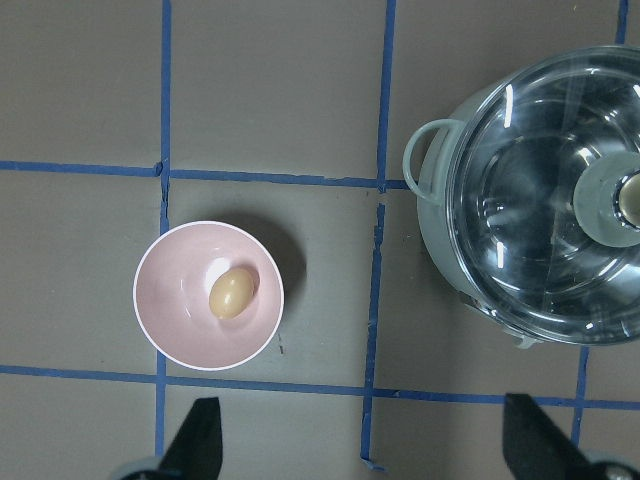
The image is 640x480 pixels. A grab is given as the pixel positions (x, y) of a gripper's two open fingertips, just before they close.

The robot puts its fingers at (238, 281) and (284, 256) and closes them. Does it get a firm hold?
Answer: Yes

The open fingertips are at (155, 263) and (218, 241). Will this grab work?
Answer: No

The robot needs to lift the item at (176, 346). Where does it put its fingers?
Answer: [[165, 225], [208, 279]]

